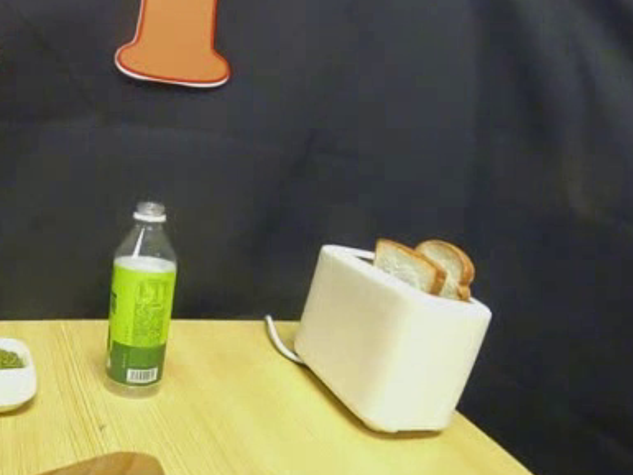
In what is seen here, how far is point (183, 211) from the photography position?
72.4cm

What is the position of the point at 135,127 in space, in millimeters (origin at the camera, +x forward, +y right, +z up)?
(665, -221, 173)

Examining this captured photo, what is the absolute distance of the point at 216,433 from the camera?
451 millimetres

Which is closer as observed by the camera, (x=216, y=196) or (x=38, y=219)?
(x=38, y=219)

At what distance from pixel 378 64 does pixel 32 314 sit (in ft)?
2.314

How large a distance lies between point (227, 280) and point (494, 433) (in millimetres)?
554

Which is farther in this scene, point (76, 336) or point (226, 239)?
point (226, 239)

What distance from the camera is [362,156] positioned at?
2.805 ft

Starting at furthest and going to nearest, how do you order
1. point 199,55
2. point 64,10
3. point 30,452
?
point 199,55, point 64,10, point 30,452

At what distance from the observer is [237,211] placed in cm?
76.6

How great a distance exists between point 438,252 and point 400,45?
455mm

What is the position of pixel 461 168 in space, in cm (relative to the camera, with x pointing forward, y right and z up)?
(95.7, 27.8, 15.6)

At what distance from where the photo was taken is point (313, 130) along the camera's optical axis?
0.803 m

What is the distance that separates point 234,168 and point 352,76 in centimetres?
27.1

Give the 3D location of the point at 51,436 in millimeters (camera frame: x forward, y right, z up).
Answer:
(371, -219, -189)

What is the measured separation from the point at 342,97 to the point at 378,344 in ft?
1.510

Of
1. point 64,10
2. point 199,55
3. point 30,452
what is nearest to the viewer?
point 30,452

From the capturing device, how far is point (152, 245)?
0.480 meters

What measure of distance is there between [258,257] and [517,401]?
518 mm

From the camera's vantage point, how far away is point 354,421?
0.543 m

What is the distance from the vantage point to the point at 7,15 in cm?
54.6

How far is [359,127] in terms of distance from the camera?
841 millimetres

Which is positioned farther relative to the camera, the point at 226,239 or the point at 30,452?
the point at 226,239
